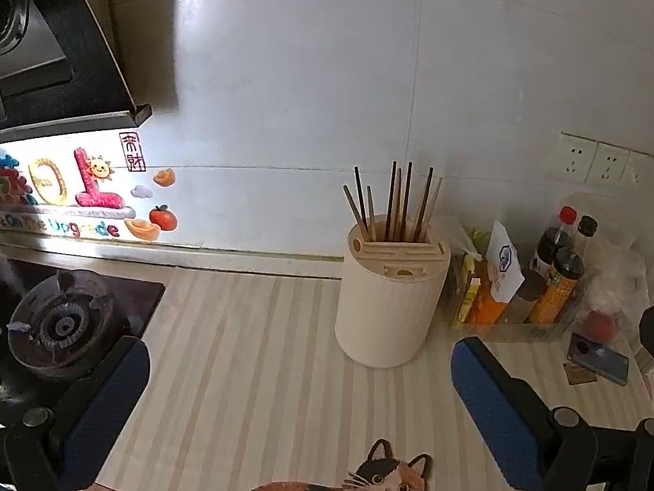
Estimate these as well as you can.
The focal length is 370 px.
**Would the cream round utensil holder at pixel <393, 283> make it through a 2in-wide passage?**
no

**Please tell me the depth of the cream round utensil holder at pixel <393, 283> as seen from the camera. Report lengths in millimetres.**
428mm

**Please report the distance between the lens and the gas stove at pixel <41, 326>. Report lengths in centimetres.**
52cm

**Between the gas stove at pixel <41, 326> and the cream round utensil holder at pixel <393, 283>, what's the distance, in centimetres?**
61cm

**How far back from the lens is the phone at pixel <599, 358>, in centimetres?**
48cm

